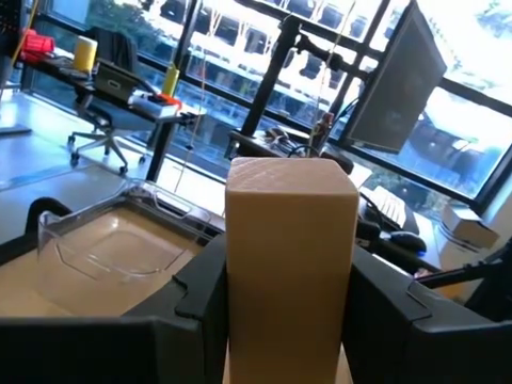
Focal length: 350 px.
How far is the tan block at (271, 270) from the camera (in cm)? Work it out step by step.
True span ≈ 2.9 cm
Endpoints: (227, 270), (349, 270)
Span in pixels = 349 - 227 = 122 px
Distance = focal length × true span / span in pixels = 350 × 2.9 / 122 = 8.3 cm
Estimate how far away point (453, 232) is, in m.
3.114
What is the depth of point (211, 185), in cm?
333.9
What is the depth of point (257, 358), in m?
0.088
